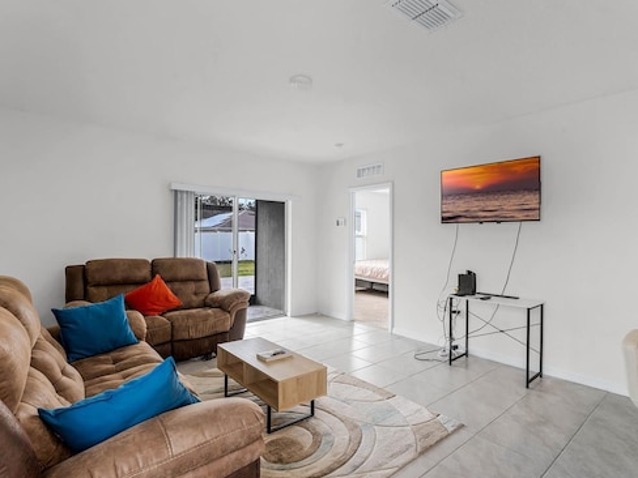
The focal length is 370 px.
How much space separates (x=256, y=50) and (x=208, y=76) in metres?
0.62

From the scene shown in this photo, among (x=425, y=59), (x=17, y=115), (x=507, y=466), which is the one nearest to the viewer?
(x=507, y=466)

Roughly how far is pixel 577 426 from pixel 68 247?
5078 millimetres

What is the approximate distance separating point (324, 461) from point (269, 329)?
126 inches

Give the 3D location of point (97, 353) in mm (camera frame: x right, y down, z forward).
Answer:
(-1664, 870, 2862)

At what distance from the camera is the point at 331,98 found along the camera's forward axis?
3.36 metres

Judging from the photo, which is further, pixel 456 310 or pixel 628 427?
pixel 456 310

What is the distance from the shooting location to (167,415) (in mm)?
1315

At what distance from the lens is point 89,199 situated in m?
4.37

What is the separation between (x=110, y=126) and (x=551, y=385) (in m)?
5.35

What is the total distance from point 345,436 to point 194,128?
366 cm

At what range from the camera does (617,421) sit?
249 centimetres

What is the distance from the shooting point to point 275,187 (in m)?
5.88

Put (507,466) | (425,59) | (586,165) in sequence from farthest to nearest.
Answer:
(586,165) > (425,59) > (507,466)

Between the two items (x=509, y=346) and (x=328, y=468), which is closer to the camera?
(x=328, y=468)

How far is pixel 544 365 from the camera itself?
11.2 feet

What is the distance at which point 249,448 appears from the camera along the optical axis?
1.34 meters

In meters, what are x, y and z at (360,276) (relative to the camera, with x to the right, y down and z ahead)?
(1.01, 0.90, 8.66)

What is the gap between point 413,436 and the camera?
238 cm

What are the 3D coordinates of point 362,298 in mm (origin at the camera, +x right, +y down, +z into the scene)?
(980, 1309, 7920)

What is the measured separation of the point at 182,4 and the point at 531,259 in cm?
356

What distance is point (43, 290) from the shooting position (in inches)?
161

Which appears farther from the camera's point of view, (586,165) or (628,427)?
(586,165)
